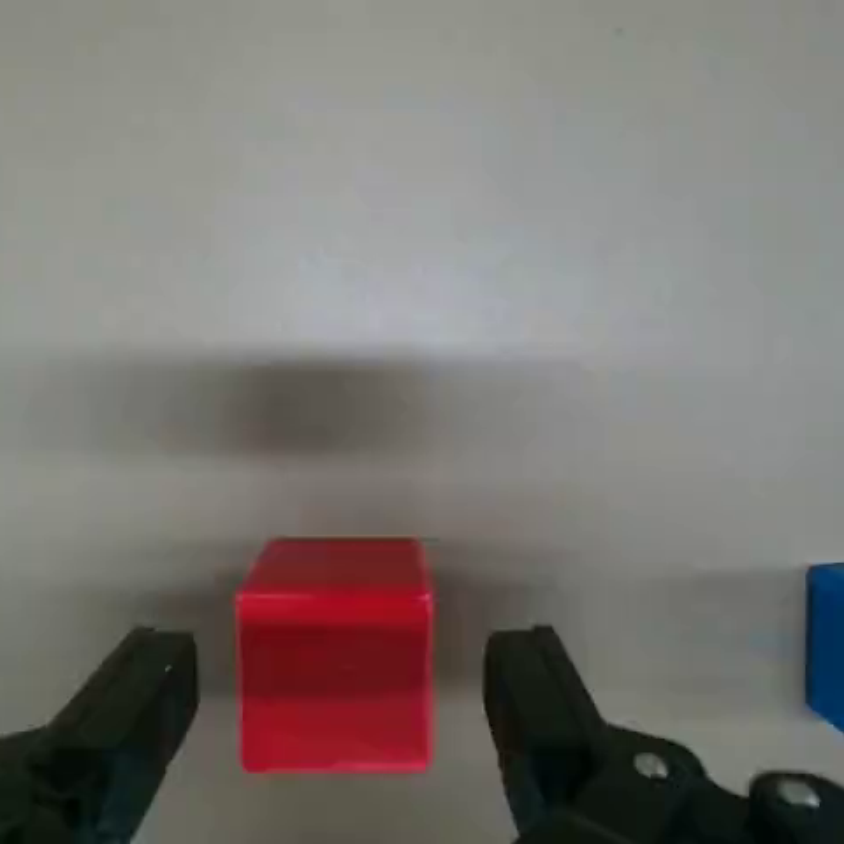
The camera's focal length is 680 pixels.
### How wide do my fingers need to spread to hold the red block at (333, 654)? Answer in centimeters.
4.9 cm wide.

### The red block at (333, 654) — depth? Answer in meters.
I'd estimate 0.170 m.

